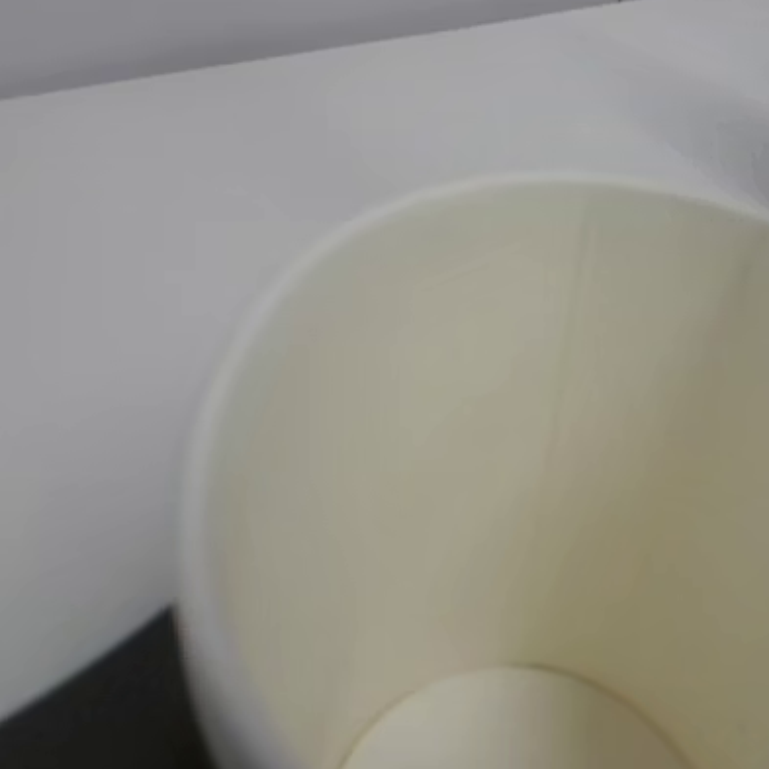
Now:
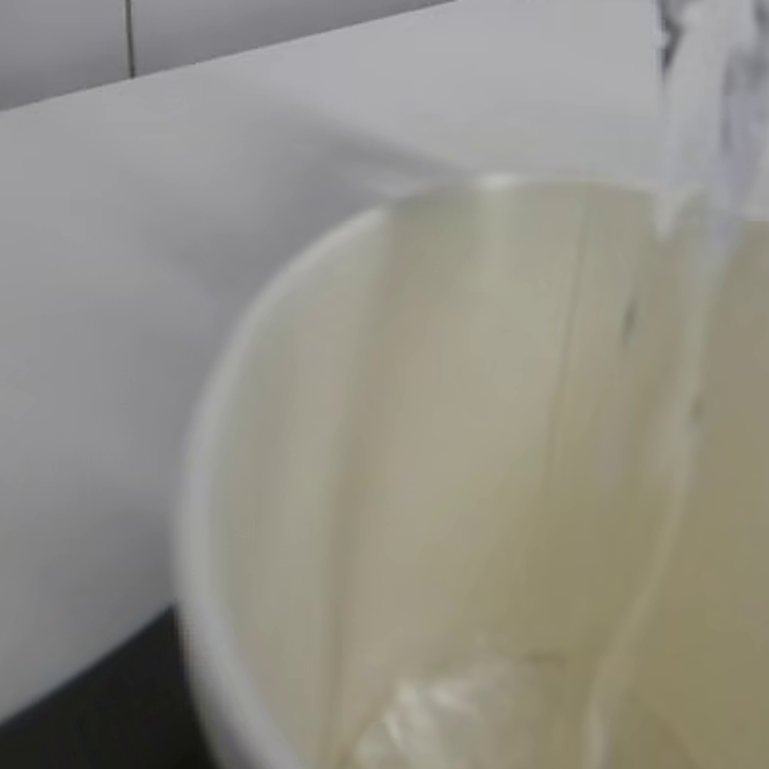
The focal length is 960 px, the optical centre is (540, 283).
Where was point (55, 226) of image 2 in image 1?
[584, 101]
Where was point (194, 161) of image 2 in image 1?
[681, 66]
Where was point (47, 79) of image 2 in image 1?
out of view
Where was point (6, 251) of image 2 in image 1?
[552, 114]
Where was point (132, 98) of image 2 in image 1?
[624, 16]
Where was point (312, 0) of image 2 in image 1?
out of view
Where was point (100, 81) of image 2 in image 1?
[594, 3]
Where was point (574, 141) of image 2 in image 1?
out of view
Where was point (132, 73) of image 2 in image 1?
out of view
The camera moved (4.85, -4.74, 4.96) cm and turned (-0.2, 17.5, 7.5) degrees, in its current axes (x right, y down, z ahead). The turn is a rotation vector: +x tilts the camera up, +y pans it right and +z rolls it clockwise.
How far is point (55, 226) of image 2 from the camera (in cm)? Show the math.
Match in image 1: (584, 101)
Lens distortion: small
With the camera's turn undone = (584, 101) rotated by (0.2, -17.5, -7.5) degrees = (260, 106)
Parallax in x = 260 - 55 = 205 px
Pixels from centre = 260 - 540 = -280 px
Depth = (focal length * move right - pixels from centre * move ahead) / parallax = (960 * 4.85 - (-280) * 4.96) / 205 = (4656 - (-1388.8)) / 205 = 6044.8 / 205 = 29.5 cm
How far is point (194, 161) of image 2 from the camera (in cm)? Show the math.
Match in image 1: (681, 66)
Lens distortion: small
With the camera's turn undone = (681, 66) rotated by (0.2, -17.5, -7.5) degrees = (356, 64)
Parallax in x = 356 - 194 = 162 px
Pixels from centre = 356 - 540 = -184 px
Depth = (focal length * move right - pixels from centre * move ahead) / parallax = (960 * 4.85 - (-184) * 4.96) / 162 = (4656 - (-912.64)) / 162 = 5568.64 / 162 = 34.4 cm
